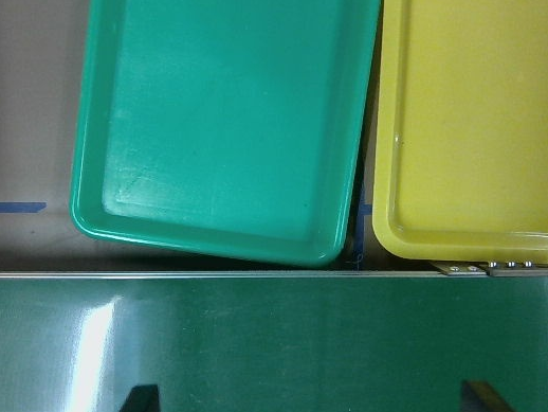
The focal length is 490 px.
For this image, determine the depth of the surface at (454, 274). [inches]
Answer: Depth: 15.6 inches.
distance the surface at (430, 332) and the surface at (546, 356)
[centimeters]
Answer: That's roughly 9.6 centimeters.
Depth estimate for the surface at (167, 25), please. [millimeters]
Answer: The depth is 457 millimeters.
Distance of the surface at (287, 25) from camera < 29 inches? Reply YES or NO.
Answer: YES
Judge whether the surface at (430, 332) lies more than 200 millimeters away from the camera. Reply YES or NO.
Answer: YES
